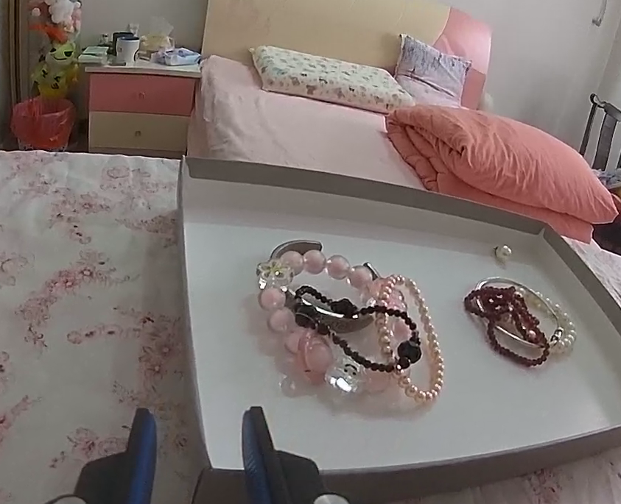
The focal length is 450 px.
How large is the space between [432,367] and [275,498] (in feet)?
0.529

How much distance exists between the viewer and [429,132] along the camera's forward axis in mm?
1358

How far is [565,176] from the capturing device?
1.230m

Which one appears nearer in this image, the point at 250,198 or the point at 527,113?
the point at 250,198

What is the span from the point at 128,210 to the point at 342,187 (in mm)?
143

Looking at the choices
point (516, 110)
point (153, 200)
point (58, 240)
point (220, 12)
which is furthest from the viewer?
point (516, 110)

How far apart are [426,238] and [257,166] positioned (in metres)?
0.136

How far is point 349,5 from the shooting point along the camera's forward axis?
193.8 centimetres

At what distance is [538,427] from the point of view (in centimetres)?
21.4

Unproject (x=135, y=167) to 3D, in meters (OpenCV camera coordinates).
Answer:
(-0.127, -0.066, 0.317)

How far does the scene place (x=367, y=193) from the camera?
31.8 centimetres

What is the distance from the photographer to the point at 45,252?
0.214m

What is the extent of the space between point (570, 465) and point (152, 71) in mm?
1822

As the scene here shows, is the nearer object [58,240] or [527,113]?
[58,240]

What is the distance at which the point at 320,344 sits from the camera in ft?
0.642

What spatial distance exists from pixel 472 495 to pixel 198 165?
9.34 inches

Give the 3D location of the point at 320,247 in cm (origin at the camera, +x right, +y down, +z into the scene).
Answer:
(0.6, -0.3, 26.9)

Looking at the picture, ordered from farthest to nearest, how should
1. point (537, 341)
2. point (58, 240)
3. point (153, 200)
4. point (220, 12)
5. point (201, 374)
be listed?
point (220, 12), point (153, 200), point (537, 341), point (58, 240), point (201, 374)

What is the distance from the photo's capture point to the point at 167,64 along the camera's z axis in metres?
1.694

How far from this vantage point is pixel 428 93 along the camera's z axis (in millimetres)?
2028

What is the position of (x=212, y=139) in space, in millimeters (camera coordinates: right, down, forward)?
(-275, -335, 1283)

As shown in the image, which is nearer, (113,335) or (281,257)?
(113,335)

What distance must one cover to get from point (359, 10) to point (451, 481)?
2.209 metres
